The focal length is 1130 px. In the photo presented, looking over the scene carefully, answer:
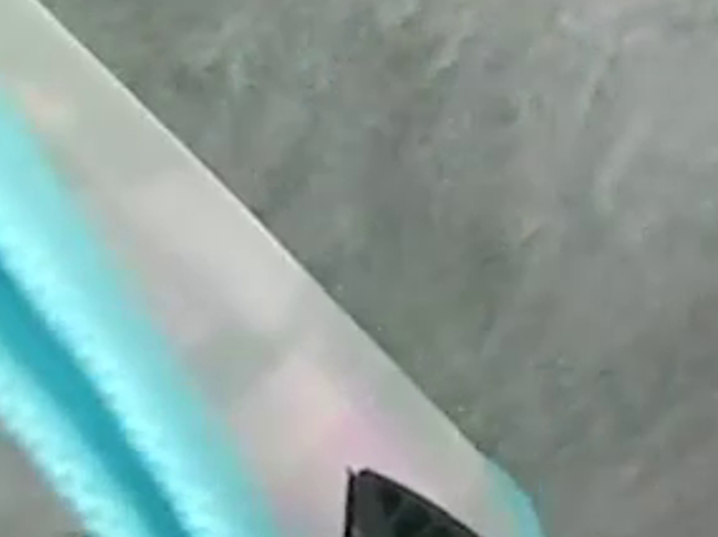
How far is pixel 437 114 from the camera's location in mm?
212

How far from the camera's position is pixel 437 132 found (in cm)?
21.3

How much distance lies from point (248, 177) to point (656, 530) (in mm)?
116

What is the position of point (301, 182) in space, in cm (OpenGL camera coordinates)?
(-1.1, 1.6, -21.0)

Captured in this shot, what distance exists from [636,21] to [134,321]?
137mm

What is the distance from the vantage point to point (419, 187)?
0.21 metres

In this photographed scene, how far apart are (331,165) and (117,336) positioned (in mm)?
108

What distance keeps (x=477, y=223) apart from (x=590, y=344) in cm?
3.5

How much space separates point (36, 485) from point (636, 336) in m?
0.12

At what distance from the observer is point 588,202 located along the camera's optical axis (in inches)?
8.70

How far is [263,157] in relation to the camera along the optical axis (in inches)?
8.17

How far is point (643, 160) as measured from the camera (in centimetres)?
22.1

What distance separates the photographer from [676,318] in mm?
230

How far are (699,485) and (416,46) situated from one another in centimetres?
11.1

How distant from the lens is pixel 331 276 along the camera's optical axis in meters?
0.21

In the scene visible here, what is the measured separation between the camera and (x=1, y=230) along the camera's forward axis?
3.98 inches

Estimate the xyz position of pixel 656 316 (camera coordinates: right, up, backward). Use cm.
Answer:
(6.0, -1.0, -22.9)

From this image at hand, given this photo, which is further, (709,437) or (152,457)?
(709,437)

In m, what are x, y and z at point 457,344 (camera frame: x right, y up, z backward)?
(0.019, -0.015, -0.223)
